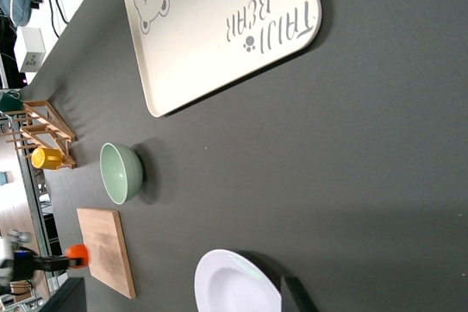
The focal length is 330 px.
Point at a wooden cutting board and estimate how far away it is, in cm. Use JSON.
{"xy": [99, 225], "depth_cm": 98.3}
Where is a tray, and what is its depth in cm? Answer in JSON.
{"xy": [210, 22], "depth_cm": 47.0}
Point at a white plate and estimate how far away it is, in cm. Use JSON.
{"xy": [237, 298], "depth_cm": 53.0}
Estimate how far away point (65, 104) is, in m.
1.070
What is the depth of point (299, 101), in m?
0.383
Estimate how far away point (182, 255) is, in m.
0.659
